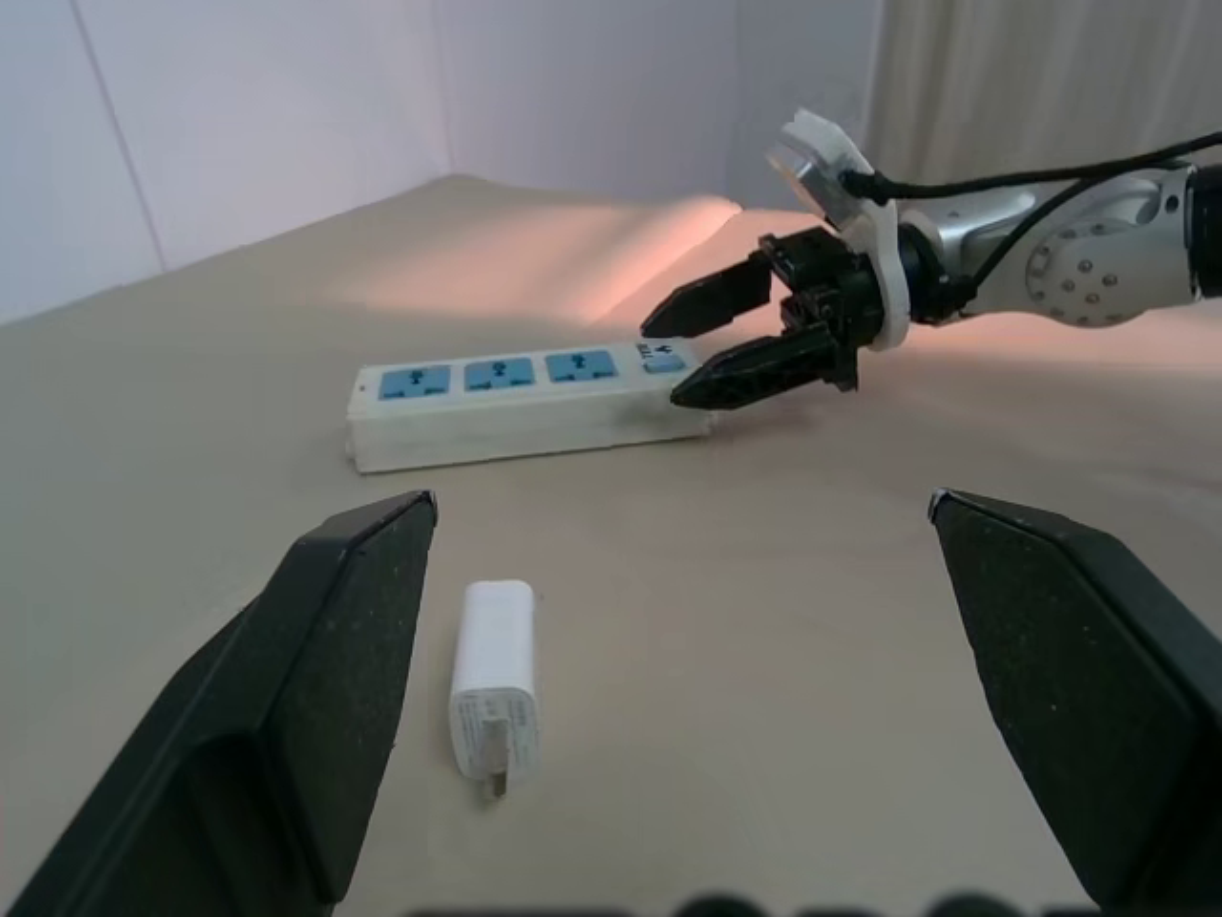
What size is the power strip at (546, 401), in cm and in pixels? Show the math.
Actual size ≈ 15.7 cm
Endpoints: (348, 422), (671, 388)
Size in pixels = √((671 − 348)² + (422 − 388)²) = 325 px
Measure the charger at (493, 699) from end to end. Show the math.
Actual size ≈ 6.4 cm
Endpoints: (493, 581), (493, 795)
Size in pixels = 795 − 581 = 214 px
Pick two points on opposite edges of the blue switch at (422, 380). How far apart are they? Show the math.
Actual size ≈ 3.5 cm
Endpoints: (381, 385), (449, 378)
Size in pixels = √((449 − 381)² + (385 − 378)²) = 68 px
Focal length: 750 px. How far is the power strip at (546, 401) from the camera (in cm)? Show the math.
Distance = focal length × actual size / size in pixels = 750 × 15.7 / 325 = 36.2 cm
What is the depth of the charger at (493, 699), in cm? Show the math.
Distance = focal length × actual size / size in pixels = 750 × 6.4 / 214 = 22.4 cm
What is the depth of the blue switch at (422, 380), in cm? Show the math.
Distance = focal length × actual size / size in pixels = 750 × 3.5 / 68 = 38.6 cm
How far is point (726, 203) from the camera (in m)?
0.791
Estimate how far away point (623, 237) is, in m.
0.705
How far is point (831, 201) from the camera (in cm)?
34.5
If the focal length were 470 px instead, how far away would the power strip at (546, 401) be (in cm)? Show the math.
Distance = focal length × actual size / size in pixels = 470 × 15.7 / 325 = 22.7 cm
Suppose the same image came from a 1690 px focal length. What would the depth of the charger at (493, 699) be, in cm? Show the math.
Distance = focal length × actual size / size in pixels = 1690 × 6.4 / 214 = 50.5 cm
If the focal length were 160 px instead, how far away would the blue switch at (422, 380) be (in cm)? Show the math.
Distance = focal length × actual size / size in pixels = 160 × 3.5 / 68 = 8.2 cm
